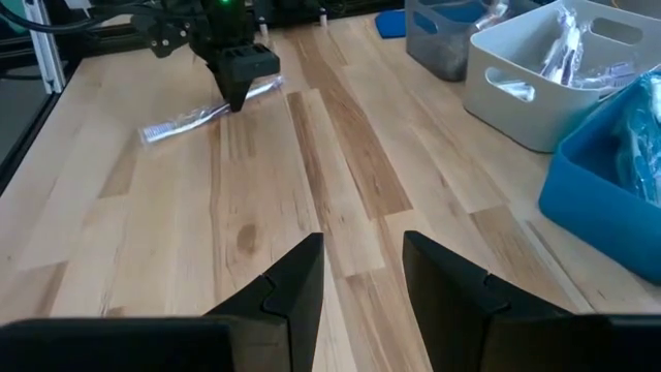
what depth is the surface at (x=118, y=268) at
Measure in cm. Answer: 28.0 cm
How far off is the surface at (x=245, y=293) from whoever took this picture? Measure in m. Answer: 0.065 m
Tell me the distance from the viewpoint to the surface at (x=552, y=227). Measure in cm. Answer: 28.7 cm
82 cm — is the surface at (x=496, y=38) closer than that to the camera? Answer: Yes
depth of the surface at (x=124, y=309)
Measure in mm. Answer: 255 mm
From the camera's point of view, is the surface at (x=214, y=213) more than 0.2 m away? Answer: Yes
